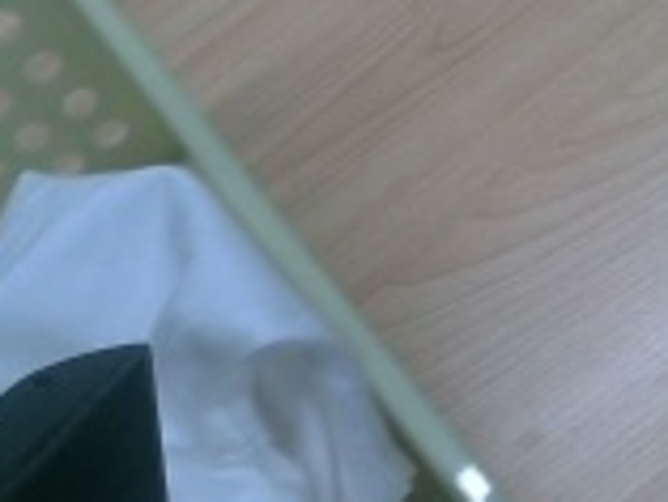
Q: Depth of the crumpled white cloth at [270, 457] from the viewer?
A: About 18.2 centimeters from the camera.
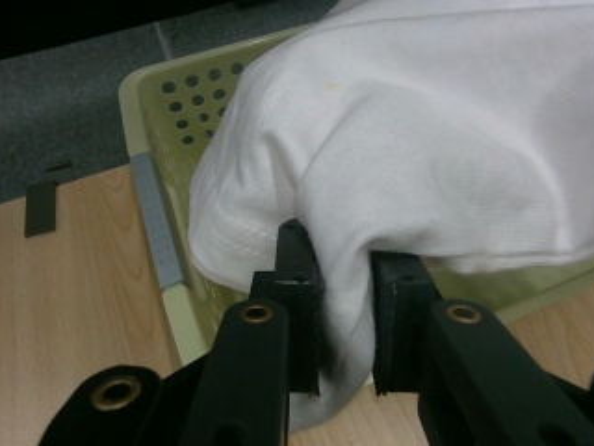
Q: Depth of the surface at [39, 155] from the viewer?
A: About 114.2 centimeters from the camera.
